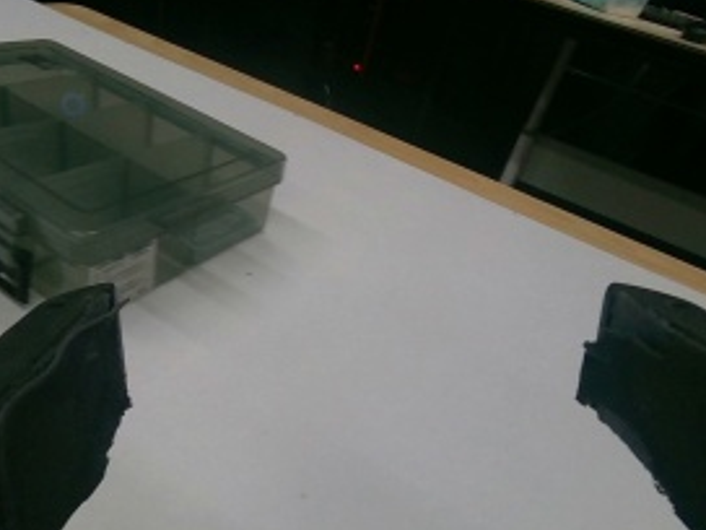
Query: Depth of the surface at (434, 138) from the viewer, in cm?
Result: Estimated at 176.8 cm.
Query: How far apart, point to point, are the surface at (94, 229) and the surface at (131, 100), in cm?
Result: approx 16.4 cm
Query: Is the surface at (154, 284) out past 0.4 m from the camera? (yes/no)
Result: No.
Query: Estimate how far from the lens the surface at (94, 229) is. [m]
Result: Its depth is about 0.203 m.
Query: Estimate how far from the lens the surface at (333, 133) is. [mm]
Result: The surface at (333, 133) sits about 474 mm away.
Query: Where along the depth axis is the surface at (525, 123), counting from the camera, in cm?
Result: Looks like 167.2 cm.
